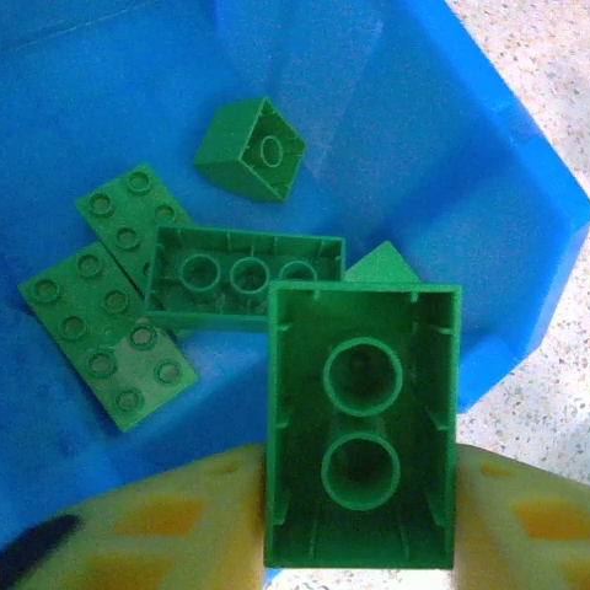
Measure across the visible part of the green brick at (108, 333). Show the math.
Physical size ≈ 6.2 cm
Opposite edges: (58, 263), (160, 405)
Size in pixels = √((160 − 58)² + (405 − 263)²) = 175 px
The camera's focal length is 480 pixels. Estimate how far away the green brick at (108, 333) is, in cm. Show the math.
Depth = focal length × physical size / size in pixels = 480 × 6.2 / 175 = 17.0 cm
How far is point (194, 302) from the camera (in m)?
0.165
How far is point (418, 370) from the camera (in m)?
0.097
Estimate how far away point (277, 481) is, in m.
0.082
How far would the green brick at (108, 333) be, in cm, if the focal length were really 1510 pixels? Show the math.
Depth = focal length × physical size / size in pixels = 1510 × 6.2 / 175 = 53.5 cm
